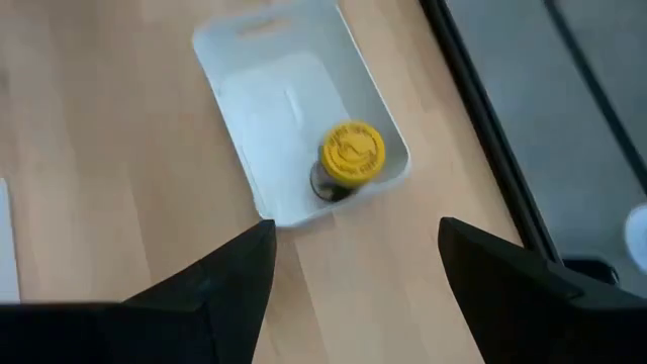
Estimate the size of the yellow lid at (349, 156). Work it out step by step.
Physical span ≈ 5.0 cm
Edges: (331, 175), (376, 130)
Span in the image = √((376 − 331)² + (175 − 130)²) = 64 px
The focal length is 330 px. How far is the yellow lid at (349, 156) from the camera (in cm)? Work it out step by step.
Depth = focal length × physical span ÷ span in the image = 330 × 5.0 ÷ 64 = 25.8 cm
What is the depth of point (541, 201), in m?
0.404
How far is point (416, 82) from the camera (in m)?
0.396
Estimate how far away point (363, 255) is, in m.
0.341
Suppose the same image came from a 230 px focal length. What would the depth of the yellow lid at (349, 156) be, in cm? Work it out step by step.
Depth = focal length × physical span ÷ span in the image = 230 × 5.0 ÷ 64 = 18.0 cm
